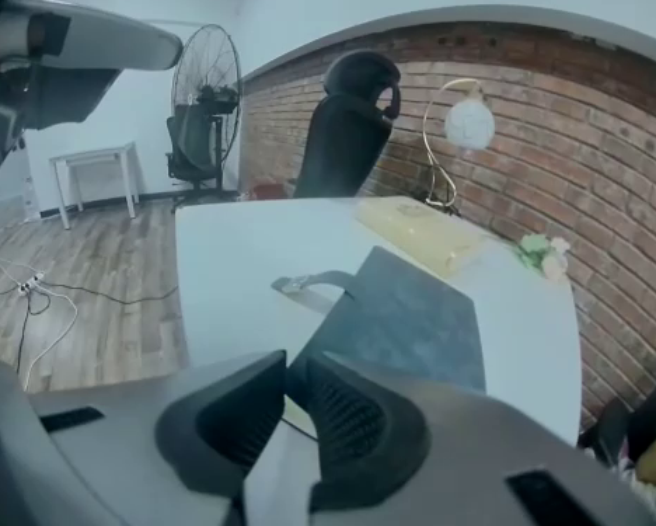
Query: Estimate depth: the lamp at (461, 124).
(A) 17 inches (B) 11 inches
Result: A
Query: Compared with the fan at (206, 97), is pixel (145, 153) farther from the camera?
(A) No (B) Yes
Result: B
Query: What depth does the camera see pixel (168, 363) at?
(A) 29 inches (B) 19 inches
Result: A
